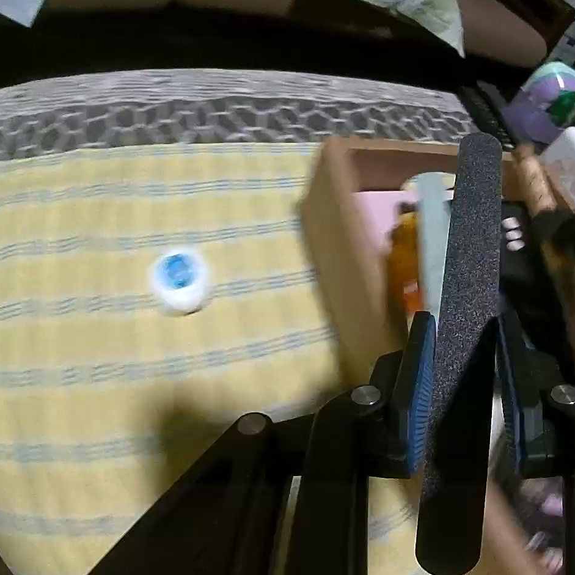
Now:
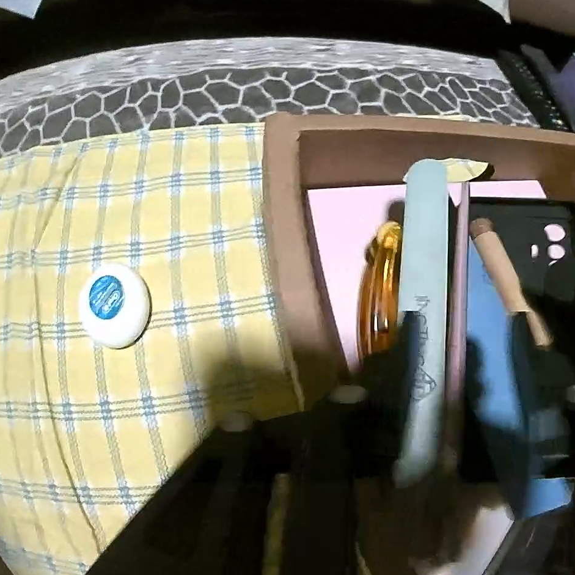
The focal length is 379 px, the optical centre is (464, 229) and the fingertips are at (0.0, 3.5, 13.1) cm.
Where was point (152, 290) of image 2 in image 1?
[211, 268]
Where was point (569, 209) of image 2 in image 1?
[522, 207]
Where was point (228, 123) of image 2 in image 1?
[258, 141]
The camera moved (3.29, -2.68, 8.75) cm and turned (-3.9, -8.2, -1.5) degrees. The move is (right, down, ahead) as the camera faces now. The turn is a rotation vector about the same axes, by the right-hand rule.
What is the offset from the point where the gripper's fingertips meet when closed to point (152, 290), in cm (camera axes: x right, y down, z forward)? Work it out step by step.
In image 1: (211, 268)
Lens distortion: too large to triangulate
Depth: about 15.7 cm
Right of the camera: about -17.6 cm
Down from the camera: about 3.4 cm
From the fingertips = (right, down, depth) - fingertips = (-17.6, 3.4, 15.7) - (0.0, 3.5, 13.1) = (-17.6, -0.1, 2.6) cm
Would closing now pinch that exact spot? no
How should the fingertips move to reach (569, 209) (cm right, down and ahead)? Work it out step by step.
In image 1: (522, 207)
Lens distortion: small
With the camera's turn undone = (522, 207) rotated by (3.9, 8.2, 1.5) degrees = (581, 182)
Parallax in y = 182 - 209 = -27 px
Pixels from centre = 182 - 229 = -47 px
Depth = (focal length * move down - pixels from centre * move ahead) / parallax = (379 * (-2.68) - (-47) * 8.75) / (-27) = (-1015.72 - (-411.25)) / (-27) = -604.47 / (-27) = 22.4 cm
Right of the camera = (x - centre x) * depth / focal length = (569 - 464) * 22.4 / 379 = 6.2 cm
Down from the camera = (y - centre y) * depth / focal length = (209 - 229) * 22.4 / 379 = -1.2 cm
From the fingertips = (right, down, depth) - fingertips = (6.2, -1.2, 22.4) - (0.0, 3.5, 13.1) = (6.2, -4.7, 9.3) cm
Would closing now pinch that exact spot? no
